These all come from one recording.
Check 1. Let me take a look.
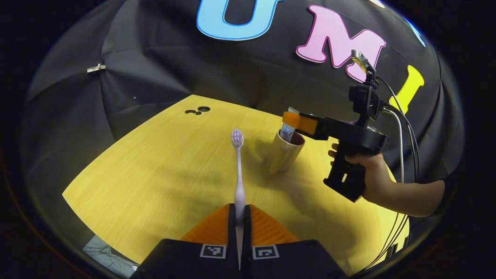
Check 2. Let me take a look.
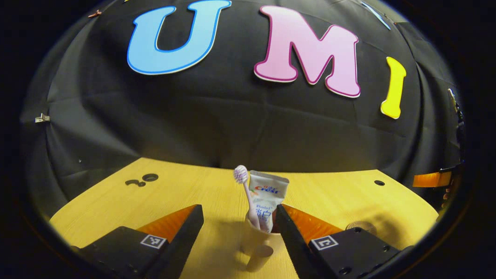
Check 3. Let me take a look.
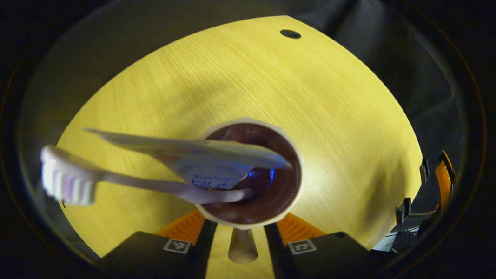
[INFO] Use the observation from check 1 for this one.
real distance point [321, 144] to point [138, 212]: 64 cm
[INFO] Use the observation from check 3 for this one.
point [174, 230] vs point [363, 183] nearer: point [174, 230]
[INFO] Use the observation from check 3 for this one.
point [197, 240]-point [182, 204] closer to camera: point [197, 240]
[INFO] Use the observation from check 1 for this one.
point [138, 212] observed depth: 20 cm
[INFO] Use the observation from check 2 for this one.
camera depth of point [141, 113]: 37 cm
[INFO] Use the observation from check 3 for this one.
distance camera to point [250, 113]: 21 cm
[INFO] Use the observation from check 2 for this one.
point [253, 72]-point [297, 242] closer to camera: point [297, 242]
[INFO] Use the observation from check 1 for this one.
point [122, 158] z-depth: 29 cm
